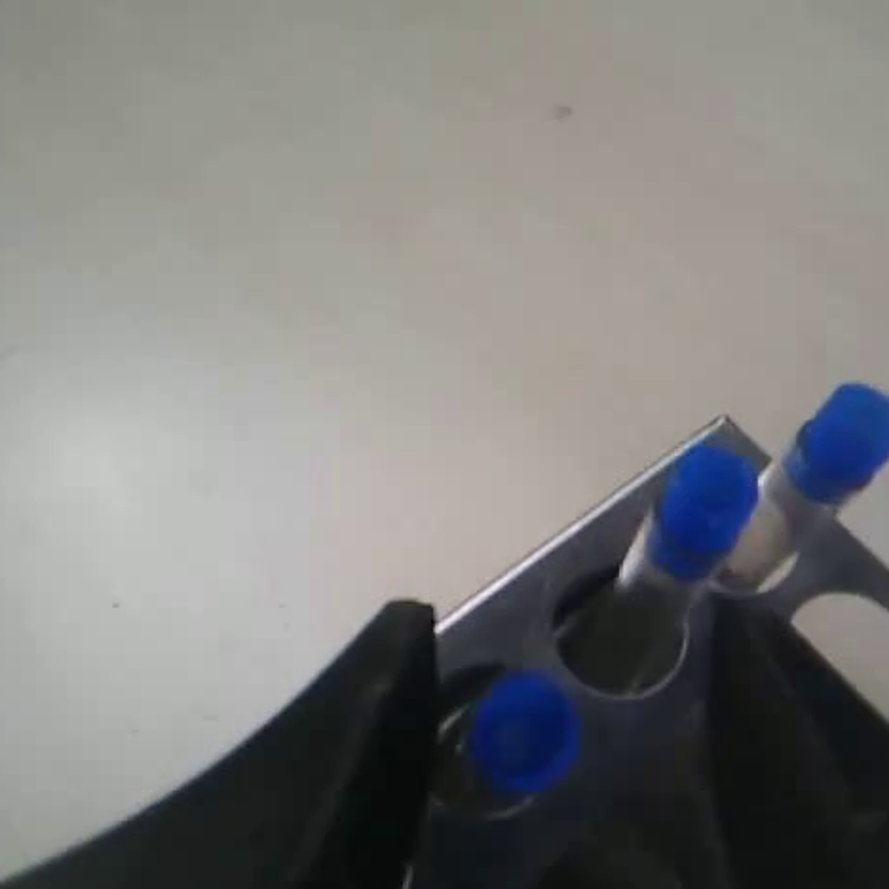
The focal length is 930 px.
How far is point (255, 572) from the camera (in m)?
0.245
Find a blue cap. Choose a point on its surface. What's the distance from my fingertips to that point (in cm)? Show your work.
Where the fingertips would meet: pixel (576, 664), depth ≈ 12.0 cm
Blue cap: pixel (855, 432), depth ≈ 13.0 cm
Ahead = object depth − fingertip depth = 13.0 − 12.0 = 1.0 cm
Right of the fingertips ≈ 3.9 cm
Down from the fingertips ≈ -3.0 cm
Total distance = √(ahead² + right² + down²) = √(1.0² + 3.9² + (-3.0)²) = 5.0 cm
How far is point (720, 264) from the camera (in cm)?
31.5
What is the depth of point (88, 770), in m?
0.216
